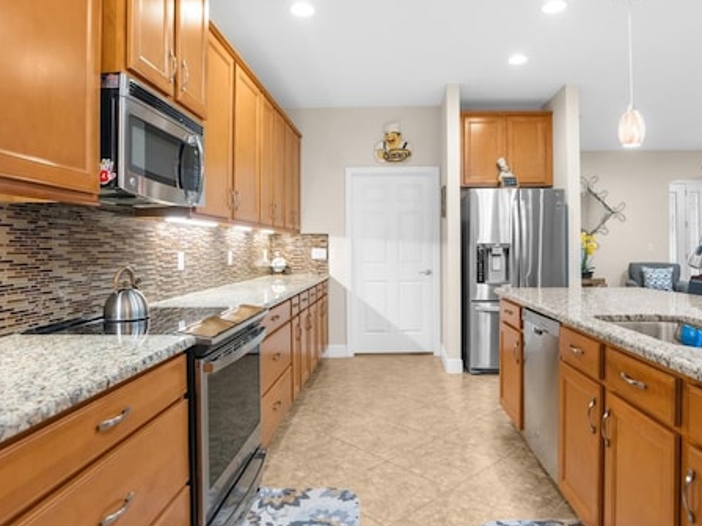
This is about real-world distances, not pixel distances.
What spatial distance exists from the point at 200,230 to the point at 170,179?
1267mm

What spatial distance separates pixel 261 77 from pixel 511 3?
2.21 m

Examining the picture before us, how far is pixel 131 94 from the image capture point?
4.75 feet

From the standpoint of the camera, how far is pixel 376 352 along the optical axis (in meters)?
4.68

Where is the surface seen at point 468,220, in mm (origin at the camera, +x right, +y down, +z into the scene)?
(1119, -406, 3988)

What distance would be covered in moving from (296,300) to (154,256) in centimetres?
100

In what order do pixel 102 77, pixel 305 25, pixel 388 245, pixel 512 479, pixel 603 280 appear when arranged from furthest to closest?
1. pixel 603 280
2. pixel 388 245
3. pixel 305 25
4. pixel 512 479
5. pixel 102 77

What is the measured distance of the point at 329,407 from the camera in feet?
10.6

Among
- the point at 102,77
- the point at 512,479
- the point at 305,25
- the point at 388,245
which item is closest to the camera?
the point at 102,77

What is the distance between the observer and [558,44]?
3.05 m

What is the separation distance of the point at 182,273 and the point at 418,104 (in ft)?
9.76

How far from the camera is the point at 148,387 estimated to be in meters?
1.24

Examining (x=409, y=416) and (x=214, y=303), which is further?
(x=409, y=416)

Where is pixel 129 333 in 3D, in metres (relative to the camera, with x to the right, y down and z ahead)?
(-0.74, 0.23, 1.54)

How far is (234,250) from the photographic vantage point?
3.60m

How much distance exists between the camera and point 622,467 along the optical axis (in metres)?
1.36

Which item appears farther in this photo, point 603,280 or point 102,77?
point 603,280

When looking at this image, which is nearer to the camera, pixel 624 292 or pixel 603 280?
pixel 624 292

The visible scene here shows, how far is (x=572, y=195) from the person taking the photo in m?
3.86

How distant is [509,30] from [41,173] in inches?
114

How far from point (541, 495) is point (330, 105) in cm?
389

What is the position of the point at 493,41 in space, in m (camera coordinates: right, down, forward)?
(1.06, -1.63, 3.03)

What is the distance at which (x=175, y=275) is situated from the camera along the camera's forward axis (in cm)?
263
